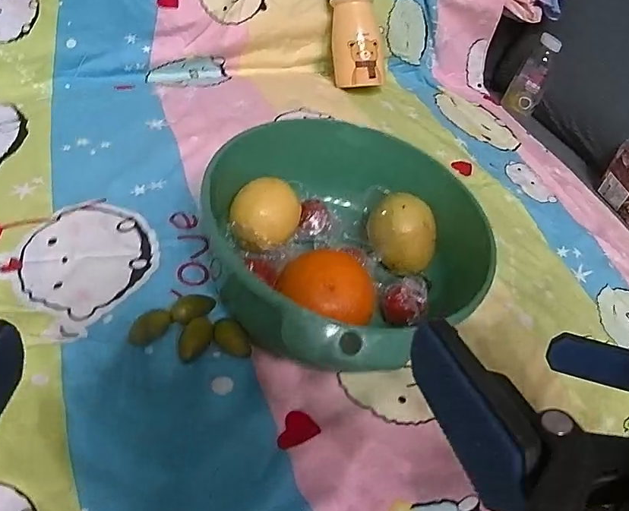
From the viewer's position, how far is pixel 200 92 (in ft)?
1.635

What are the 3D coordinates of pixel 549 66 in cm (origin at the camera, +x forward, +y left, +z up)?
(71.0, -43.7, 31.2)

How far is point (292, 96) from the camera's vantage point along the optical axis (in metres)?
0.538

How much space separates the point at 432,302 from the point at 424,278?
1.29 inches

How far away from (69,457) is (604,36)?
97.2 centimetres

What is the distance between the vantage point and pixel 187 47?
0.509 meters

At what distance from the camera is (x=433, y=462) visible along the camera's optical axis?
26.8 centimetres

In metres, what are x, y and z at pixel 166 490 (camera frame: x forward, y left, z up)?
(0.220, 0.072, -0.129)

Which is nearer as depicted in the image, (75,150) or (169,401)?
(169,401)

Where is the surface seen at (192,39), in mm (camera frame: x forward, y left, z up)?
(503, 141, 260)

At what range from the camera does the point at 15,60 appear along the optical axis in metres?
0.415

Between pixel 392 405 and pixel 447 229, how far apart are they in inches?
5.80

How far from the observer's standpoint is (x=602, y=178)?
655 millimetres

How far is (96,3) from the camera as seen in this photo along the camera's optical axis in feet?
1.414

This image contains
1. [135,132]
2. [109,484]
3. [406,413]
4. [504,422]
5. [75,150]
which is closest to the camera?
[504,422]

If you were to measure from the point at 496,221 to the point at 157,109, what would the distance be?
381mm

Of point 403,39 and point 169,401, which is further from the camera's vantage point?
point 403,39

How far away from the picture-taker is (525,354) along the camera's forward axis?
0.348m

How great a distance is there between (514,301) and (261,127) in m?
0.264

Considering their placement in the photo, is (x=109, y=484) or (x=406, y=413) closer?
(x=109, y=484)

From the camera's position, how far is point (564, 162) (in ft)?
2.313

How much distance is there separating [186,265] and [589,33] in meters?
0.829

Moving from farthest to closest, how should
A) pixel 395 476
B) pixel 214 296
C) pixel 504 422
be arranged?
pixel 214 296 → pixel 395 476 → pixel 504 422
